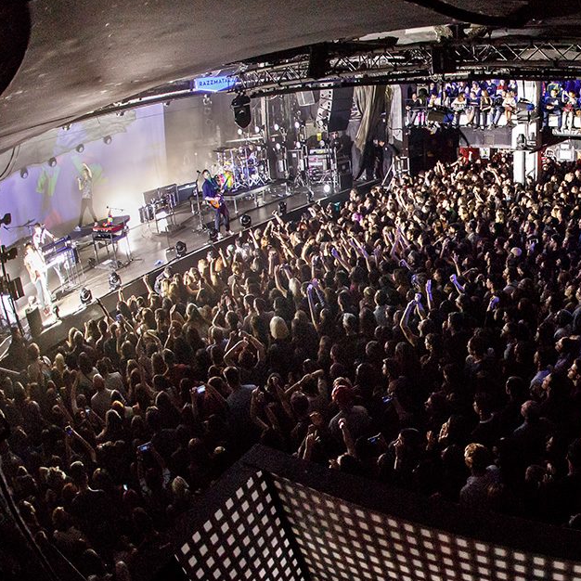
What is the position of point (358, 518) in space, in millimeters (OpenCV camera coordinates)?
(269, 904, 2359)

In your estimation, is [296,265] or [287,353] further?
[296,265]

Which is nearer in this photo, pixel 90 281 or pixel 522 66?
pixel 522 66

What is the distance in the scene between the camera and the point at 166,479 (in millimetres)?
4585

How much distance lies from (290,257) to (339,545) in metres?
6.99

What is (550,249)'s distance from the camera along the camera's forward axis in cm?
792

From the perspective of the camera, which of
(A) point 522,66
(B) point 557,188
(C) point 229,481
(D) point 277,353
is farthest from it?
(B) point 557,188

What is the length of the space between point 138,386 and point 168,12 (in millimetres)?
4063

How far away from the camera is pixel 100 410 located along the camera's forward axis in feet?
18.7

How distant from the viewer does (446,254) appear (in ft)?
28.0

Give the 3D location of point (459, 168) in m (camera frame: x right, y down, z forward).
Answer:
(4.08, -2.93, 14.69)

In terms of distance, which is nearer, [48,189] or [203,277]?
[203,277]

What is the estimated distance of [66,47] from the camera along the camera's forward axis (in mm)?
1922

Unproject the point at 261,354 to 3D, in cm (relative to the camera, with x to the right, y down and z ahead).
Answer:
(-29, 65, 623)

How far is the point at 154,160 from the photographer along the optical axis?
1934cm

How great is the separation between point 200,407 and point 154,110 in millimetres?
15559

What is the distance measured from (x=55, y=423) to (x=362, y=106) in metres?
16.3

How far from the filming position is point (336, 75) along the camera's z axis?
9508mm

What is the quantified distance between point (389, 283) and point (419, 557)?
215 inches

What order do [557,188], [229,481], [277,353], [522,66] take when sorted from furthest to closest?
[557,188] > [522,66] > [277,353] > [229,481]

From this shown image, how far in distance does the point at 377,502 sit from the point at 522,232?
24.8 feet

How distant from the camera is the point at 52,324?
34.6 ft

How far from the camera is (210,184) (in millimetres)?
17394
